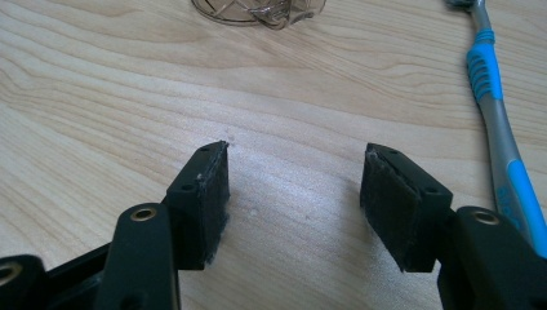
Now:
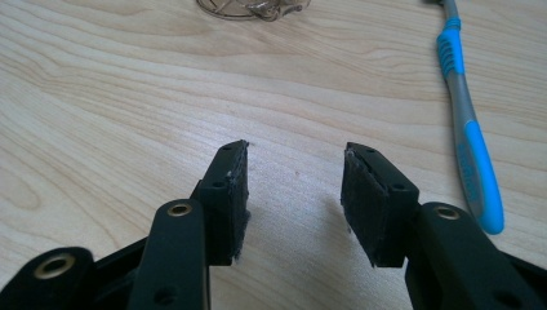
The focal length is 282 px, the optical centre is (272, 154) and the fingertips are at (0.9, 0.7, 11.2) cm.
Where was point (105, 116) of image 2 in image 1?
[81, 141]
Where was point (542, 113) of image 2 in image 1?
out of view
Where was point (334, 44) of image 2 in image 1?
[349, 57]
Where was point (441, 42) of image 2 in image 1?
[472, 59]
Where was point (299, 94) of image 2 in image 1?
[309, 118]
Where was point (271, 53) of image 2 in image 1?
[277, 66]
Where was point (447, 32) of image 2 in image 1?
[479, 47]
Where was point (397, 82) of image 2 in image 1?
[422, 104]
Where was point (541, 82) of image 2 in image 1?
out of view
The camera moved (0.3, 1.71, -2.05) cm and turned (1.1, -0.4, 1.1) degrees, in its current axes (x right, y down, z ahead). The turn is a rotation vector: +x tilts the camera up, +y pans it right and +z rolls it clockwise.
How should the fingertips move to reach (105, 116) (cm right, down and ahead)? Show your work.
Match in image 1: (81, 141)
Lens distortion: small
Corrected for the turn = (81, 141) rotated by (-1.1, 0.4, -1.1) degrees = (84, 150)
Parallax in y = 150 - 116 = 34 px
Pixels from centre = 150 - 154 = -4 px
Depth = (focal length × move down - pixels from centre × move ahead) / parallax = (282 × 1.71 - (-4) × (-2.05)) / 34 = (482.22 - 8.2) / 34 = 474.02 / 34 = 13.9 cm
Right of the camera ≈ -8.4 cm
Down from the camera ≈ -1.9 cm
From the fingertips = (right, down, depth) - fingertips = (-8.4, -1.9, 13.9) - (0.9, 0.7, 11.2) = (-9.3, -2.6, 2.7) cm
Between the fingers? no
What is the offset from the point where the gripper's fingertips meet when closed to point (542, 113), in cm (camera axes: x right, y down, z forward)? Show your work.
Match in image 1: out of view, so can't triangulate
Estimated depth ≈ 14.0 cm
Right of the camera = (x - centre x) × depth / focal length = (542 - 272) × 14.0 / 282 = 13.4 cm
Down from the camera = (y - centre y) × depth / focal length = (113 - 154) × 14.0 / 282 = -2.0 cm
From the fingertips = (right, down, depth) - fingertips = (13.4, -2.0, 14.0) - (0.9, 0.7, 11.2) = (12.5, -2.7, 2.8) cm
Between the fingers? no
